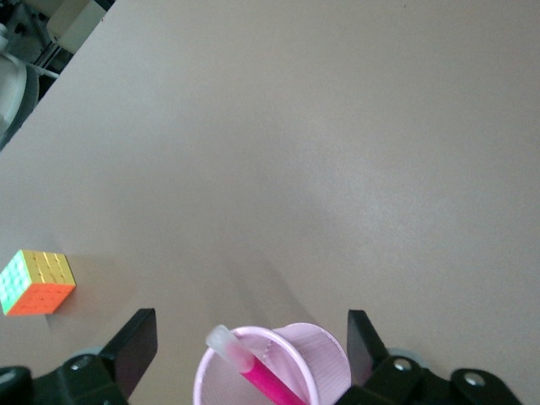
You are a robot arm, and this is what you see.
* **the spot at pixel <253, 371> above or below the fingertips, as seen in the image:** Below.
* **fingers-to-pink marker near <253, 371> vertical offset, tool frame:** Down by 5.6 cm.
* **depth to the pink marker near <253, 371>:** 22.3 cm.
